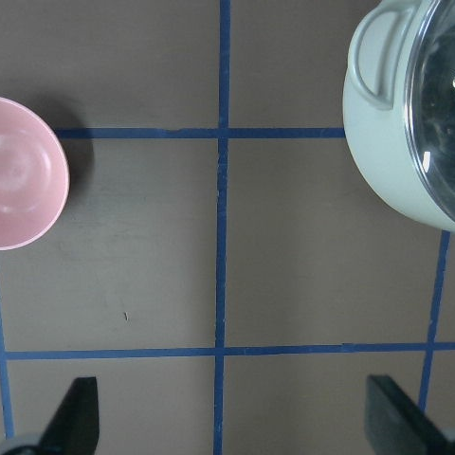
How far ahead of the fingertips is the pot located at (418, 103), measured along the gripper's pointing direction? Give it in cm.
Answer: Roughly 16.1 cm ahead of the tips.
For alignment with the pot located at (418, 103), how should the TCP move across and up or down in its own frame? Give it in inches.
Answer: Move the gripper 5.7 in right and 5.1 in up.
